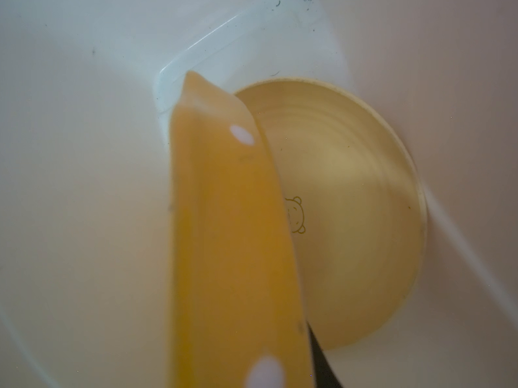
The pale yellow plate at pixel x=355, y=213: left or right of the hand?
right
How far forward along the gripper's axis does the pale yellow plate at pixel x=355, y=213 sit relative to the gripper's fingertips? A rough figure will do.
7 cm
